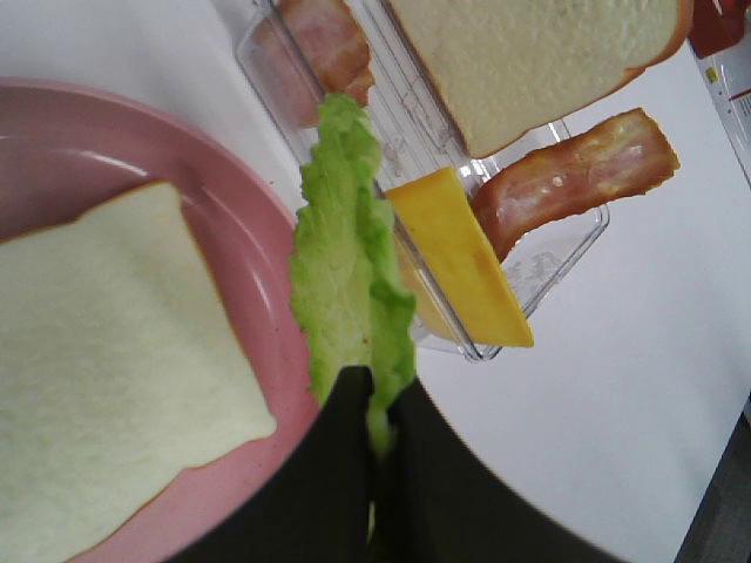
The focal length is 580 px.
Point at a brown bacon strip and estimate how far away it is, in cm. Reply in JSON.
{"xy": [624, 157], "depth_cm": 31.4}
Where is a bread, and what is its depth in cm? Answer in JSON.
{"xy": [512, 65], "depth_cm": 29.6}
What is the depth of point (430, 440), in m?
0.087
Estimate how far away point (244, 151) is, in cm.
26.4
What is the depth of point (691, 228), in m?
0.495
